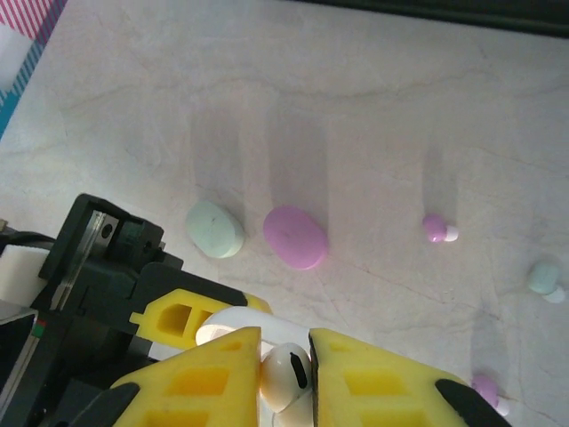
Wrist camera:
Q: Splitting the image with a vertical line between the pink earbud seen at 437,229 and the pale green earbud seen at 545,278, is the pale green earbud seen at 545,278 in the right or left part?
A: right
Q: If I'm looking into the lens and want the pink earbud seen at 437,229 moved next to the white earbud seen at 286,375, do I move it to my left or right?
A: right
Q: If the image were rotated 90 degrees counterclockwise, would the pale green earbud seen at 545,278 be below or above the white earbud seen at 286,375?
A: above
